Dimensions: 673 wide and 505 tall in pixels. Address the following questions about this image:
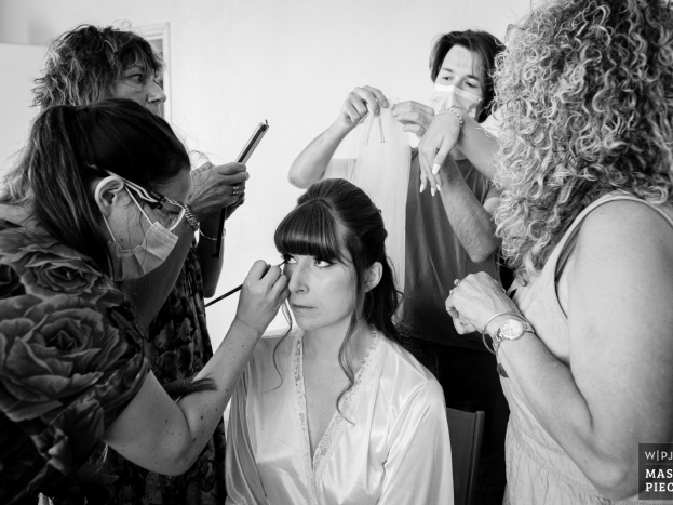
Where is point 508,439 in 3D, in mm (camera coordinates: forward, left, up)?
(1211, -339, -368)

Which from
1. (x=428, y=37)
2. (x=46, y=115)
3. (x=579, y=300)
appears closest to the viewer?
(x=579, y=300)

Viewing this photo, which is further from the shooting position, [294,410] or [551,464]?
[294,410]

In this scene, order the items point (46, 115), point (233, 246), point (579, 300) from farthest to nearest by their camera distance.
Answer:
point (233, 246) → point (46, 115) → point (579, 300)

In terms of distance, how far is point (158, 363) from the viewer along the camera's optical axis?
4.88ft

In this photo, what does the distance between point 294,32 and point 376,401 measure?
256 centimetres

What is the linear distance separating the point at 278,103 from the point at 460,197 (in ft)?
7.09

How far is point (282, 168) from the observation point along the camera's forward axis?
3.63 m

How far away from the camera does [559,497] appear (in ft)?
3.41

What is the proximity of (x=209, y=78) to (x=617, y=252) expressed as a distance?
334cm

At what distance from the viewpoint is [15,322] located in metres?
0.79

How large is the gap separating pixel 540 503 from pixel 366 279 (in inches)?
29.4

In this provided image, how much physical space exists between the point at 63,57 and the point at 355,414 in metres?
1.14

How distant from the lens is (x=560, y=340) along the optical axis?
3.18 feet

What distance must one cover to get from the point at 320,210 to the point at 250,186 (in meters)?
2.17

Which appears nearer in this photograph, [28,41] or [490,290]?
[490,290]

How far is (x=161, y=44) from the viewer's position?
154 inches

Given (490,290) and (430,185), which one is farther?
(430,185)

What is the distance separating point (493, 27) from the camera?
9.51 ft

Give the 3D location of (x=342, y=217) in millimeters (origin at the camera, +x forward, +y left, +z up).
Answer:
(1638, -17, 92)

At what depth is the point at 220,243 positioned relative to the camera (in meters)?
1.81

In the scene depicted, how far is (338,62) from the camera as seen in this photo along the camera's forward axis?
337 cm

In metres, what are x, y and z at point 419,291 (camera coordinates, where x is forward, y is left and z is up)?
(1.86, -0.25, -0.12)
